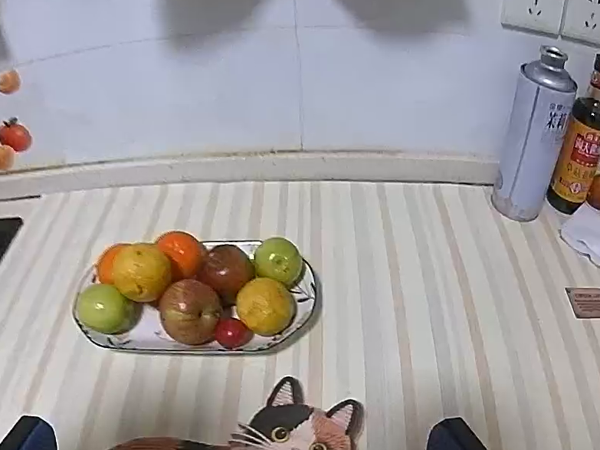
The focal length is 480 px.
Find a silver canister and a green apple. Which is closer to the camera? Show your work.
Silver canister: pixel (547, 91), depth ≈ 44.0 cm
Green apple: pixel (279, 261), depth ≈ 49.5 cm
Comparison: 44.0 < 49.5
Closer to the camera: silver canister
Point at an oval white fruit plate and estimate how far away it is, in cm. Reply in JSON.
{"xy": [147, 336], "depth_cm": 51.3}
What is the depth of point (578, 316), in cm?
47.0
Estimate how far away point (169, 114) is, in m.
0.630
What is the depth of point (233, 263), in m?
0.499
